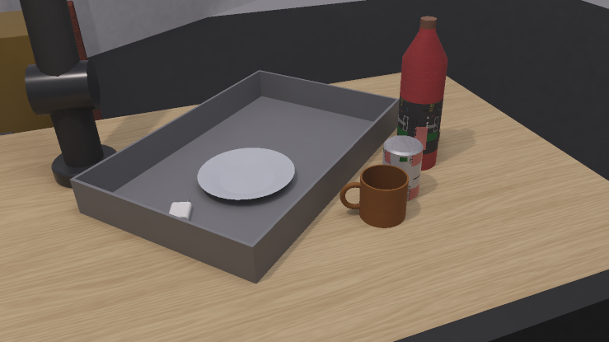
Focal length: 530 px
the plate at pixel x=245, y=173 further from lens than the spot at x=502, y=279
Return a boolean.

True

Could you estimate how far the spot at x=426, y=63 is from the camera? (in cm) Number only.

97.3

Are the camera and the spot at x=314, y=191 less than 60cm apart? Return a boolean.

False

